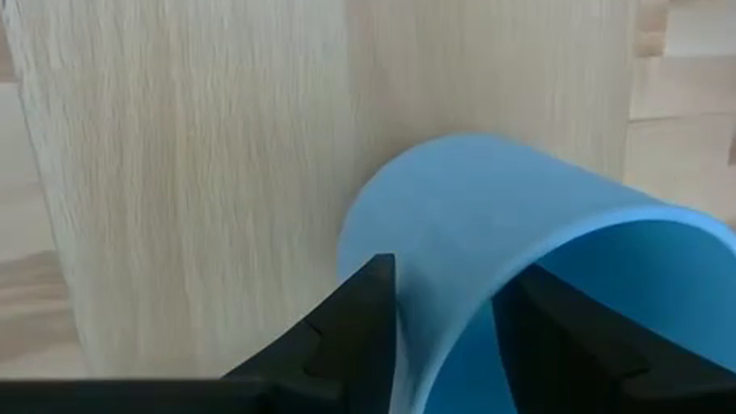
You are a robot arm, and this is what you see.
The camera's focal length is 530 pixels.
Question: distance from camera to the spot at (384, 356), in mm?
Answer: approx. 84 mm

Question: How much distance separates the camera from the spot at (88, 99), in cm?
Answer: approx. 14.9 cm

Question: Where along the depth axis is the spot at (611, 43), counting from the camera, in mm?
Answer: approx. 198 mm

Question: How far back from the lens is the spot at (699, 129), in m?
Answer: approx. 0.375 m

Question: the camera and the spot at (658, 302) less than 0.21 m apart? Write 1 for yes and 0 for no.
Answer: 1

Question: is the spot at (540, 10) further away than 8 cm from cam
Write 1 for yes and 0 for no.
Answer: 1

